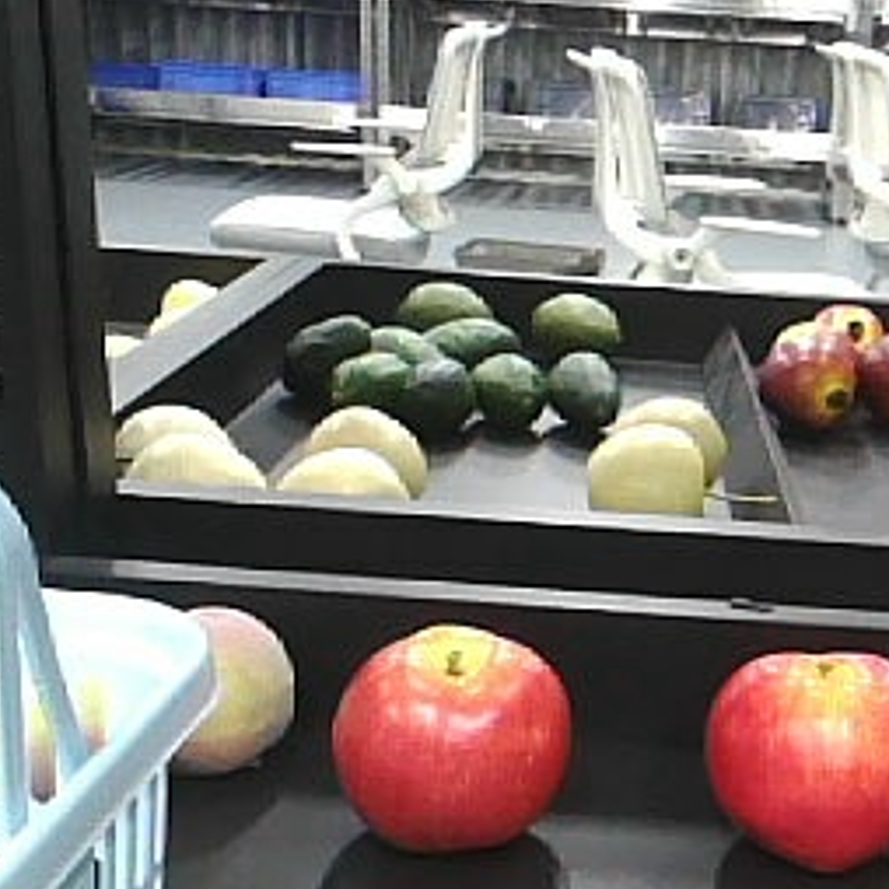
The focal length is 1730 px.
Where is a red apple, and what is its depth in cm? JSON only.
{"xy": [449, 733], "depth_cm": 68.9}
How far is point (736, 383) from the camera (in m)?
1.383
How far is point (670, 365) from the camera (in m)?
1.599
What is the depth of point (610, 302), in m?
1.595
